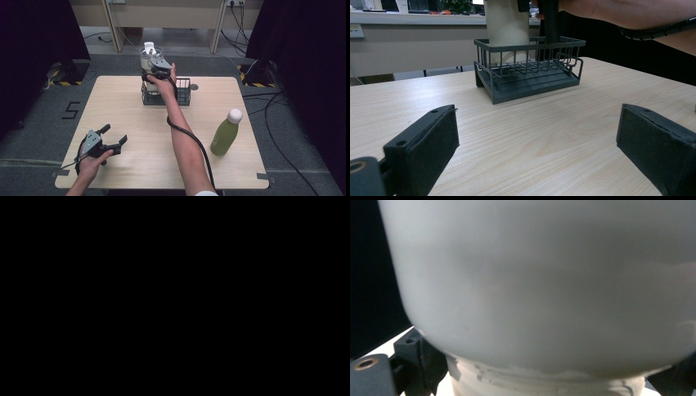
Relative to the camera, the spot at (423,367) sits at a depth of 2.6 inches.
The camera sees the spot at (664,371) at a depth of 2.7 inches.
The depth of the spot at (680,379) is 2.5 inches.
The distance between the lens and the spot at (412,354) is 2.6 inches.
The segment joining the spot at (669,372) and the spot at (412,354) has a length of 3.8 inches.
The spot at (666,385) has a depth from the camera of 2.6 inches.
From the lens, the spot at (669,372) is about 2.7 inches away.
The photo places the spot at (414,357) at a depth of 2.6 inches.
